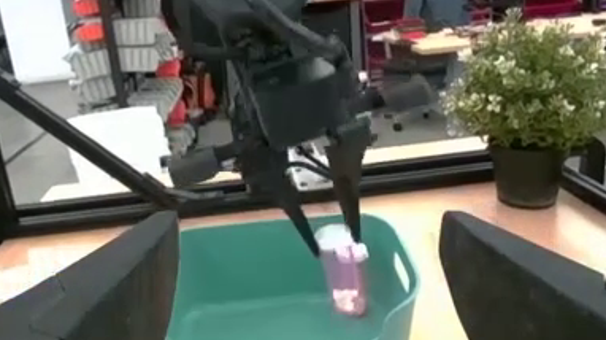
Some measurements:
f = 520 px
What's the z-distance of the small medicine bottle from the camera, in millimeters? 427
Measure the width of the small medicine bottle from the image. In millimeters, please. 32
